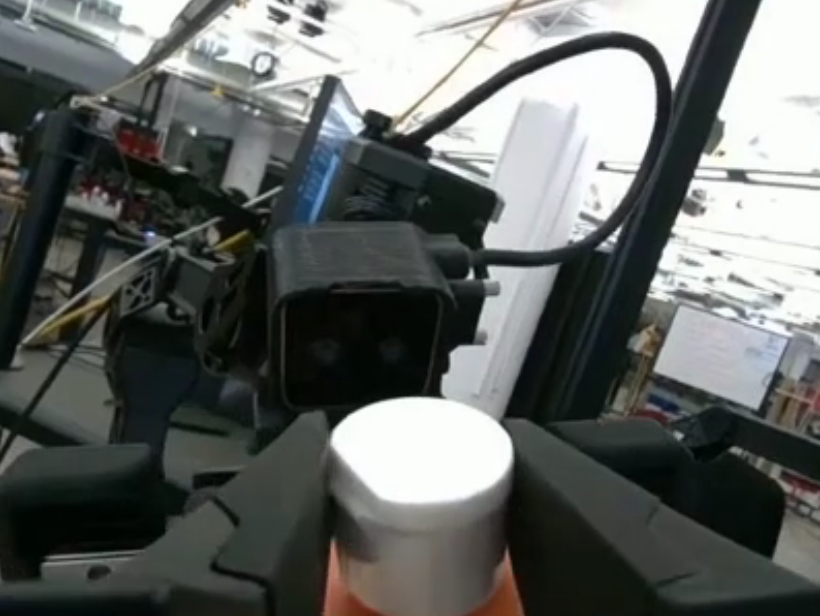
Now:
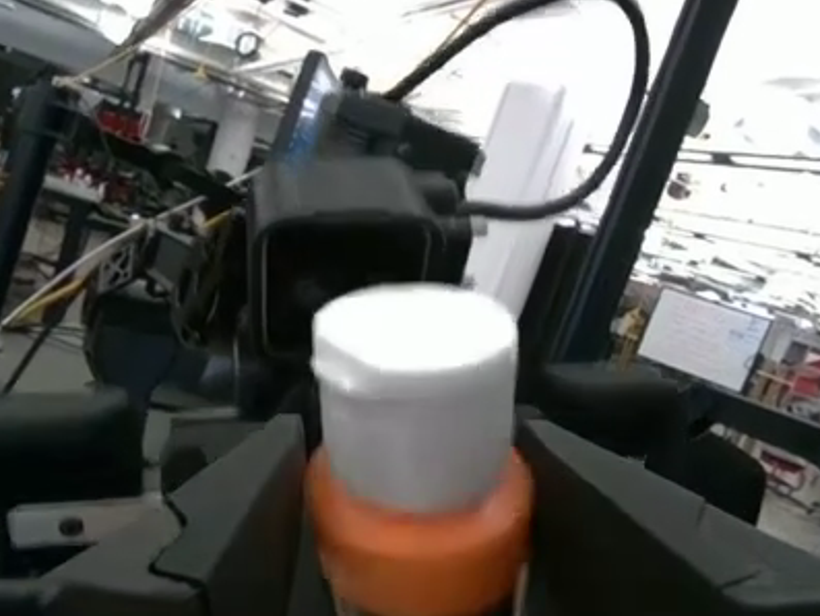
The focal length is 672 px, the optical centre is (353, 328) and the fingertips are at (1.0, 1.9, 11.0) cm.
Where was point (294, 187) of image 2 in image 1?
[312, 253]
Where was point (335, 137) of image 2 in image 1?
[355, 188]
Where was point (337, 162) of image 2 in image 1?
[354, 225]
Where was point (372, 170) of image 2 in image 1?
[387, 235]
